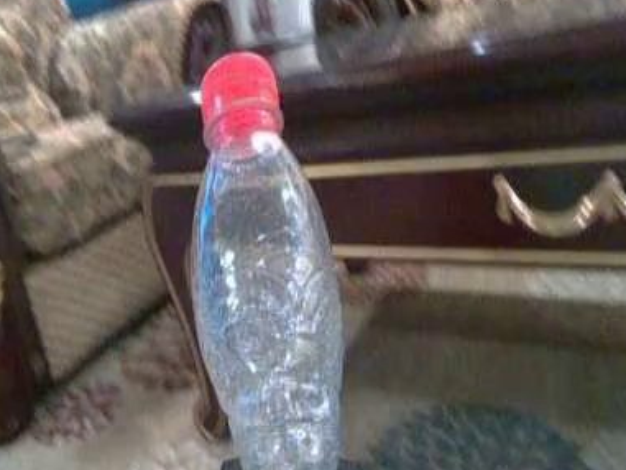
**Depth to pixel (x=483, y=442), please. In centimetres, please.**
About 90.1 centimetres from the camera.

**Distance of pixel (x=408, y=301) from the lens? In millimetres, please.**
Depth: 1367 millimetres.

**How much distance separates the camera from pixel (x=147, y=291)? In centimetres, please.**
That's 148.3 centimetres.

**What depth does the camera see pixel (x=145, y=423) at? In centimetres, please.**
It's about 110.4 centimetres away.

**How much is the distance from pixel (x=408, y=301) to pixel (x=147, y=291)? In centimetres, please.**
The distance is about 72.3 centimetres.

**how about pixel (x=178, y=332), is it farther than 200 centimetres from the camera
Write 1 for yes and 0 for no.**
0

